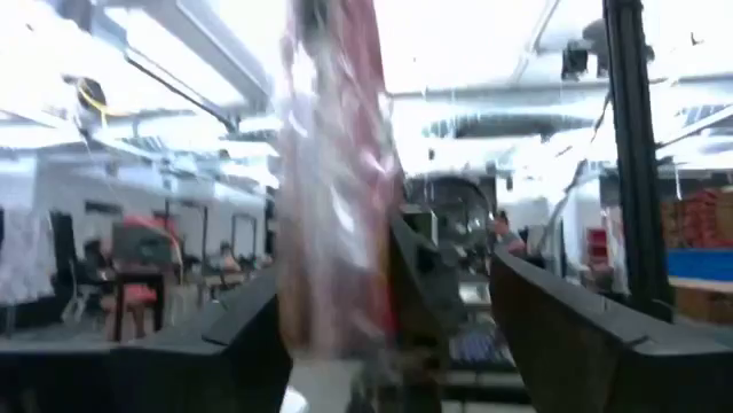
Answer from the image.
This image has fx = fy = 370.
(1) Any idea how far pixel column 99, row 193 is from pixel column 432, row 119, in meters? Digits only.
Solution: 4.08
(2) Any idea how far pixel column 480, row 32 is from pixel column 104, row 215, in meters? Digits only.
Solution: 4.62
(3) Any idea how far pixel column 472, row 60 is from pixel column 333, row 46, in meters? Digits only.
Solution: 4.19
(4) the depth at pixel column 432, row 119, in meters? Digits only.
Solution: 4.53
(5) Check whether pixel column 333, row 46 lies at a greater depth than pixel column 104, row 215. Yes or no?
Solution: No.
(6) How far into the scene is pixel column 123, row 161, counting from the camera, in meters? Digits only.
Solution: 4.53
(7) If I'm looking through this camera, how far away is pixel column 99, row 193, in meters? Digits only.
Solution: 4.35
